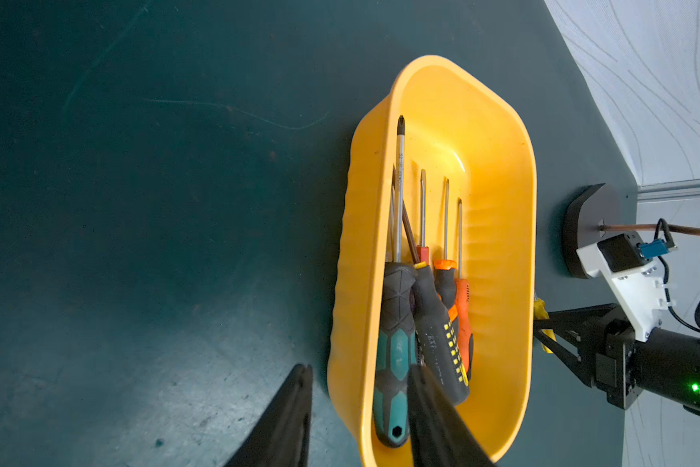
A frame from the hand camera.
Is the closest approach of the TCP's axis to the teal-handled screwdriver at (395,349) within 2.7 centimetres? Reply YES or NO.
NO

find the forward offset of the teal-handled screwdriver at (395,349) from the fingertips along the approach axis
5.3 centimetres

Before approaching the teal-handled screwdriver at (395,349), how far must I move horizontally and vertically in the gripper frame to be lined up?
2.1 centimetres right, 4.6 centimetres down

